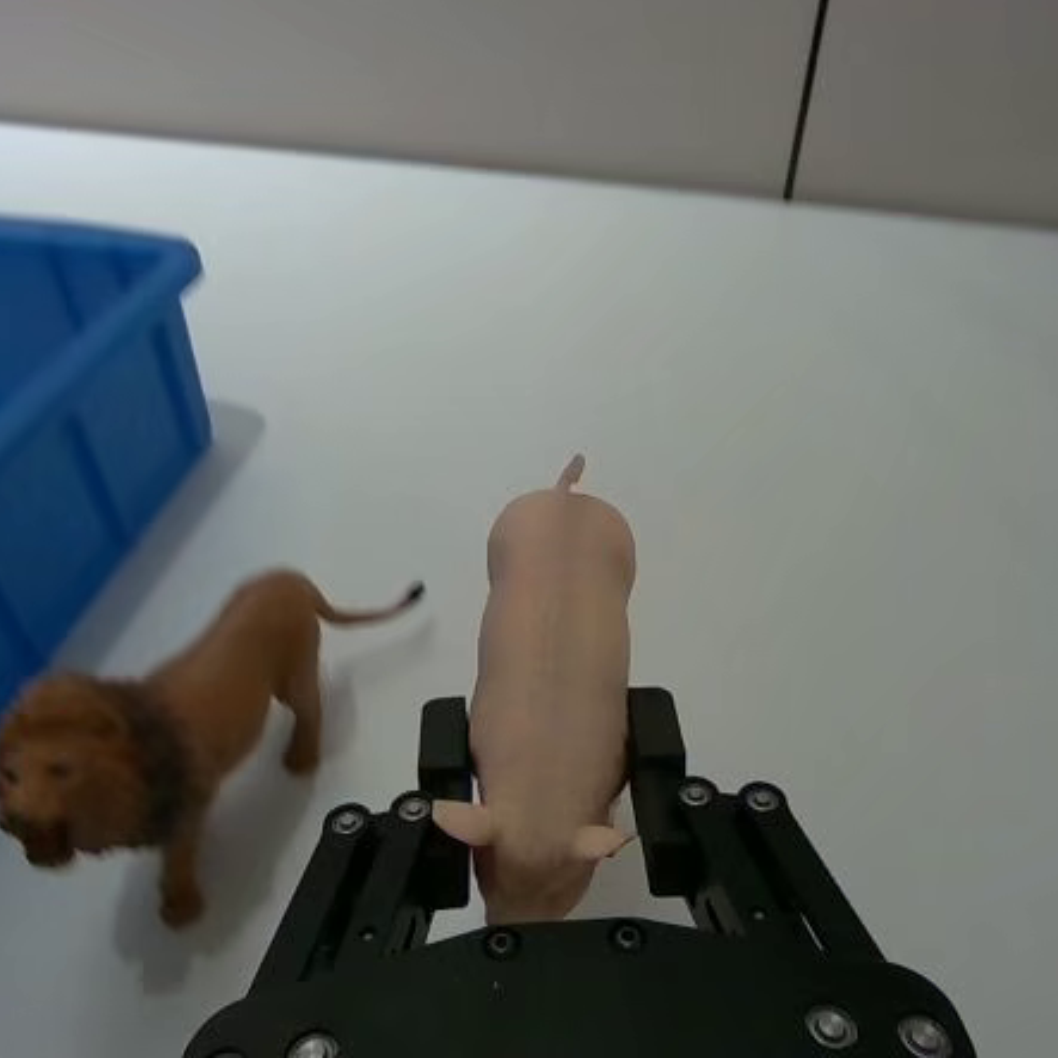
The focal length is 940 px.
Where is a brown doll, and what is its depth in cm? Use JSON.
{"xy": [154, 751], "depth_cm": 17.1}
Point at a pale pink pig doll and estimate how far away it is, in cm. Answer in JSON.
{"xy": [555, 626], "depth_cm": 16.6}
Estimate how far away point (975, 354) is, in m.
0.367
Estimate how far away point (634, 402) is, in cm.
34.9
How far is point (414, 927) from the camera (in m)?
0.133
